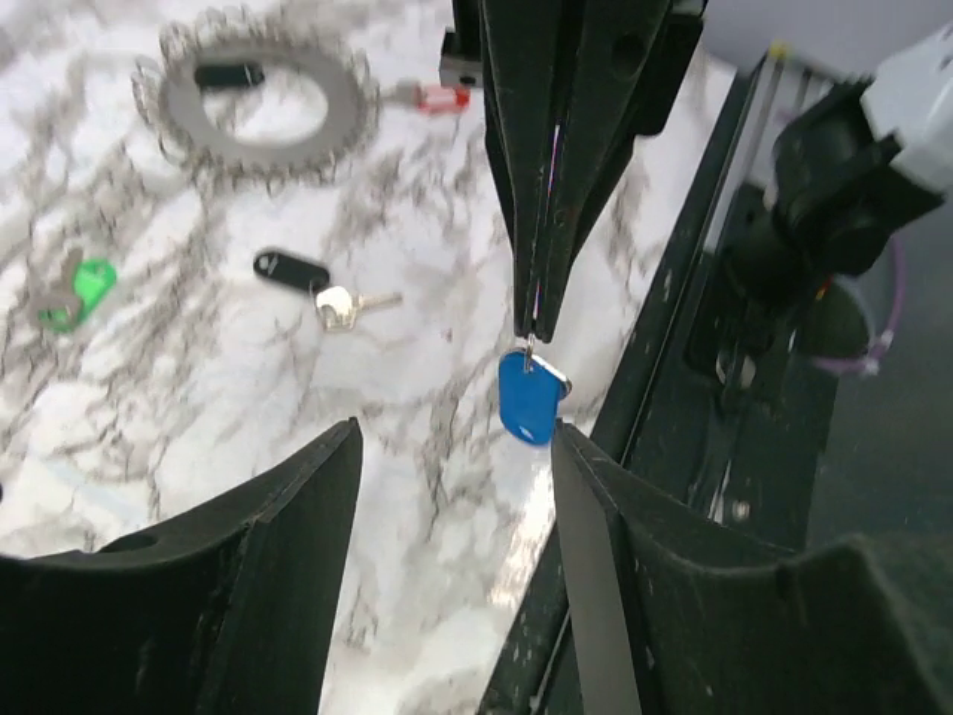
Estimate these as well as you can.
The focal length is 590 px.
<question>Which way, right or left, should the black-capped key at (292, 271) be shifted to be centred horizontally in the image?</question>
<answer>right</answer>
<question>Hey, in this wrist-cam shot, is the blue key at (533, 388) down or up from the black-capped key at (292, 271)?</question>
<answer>down</answer>
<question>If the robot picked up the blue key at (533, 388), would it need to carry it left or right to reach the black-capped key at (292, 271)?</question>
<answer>left</answer>
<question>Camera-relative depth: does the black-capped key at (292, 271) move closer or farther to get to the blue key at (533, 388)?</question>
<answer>closer</answer>
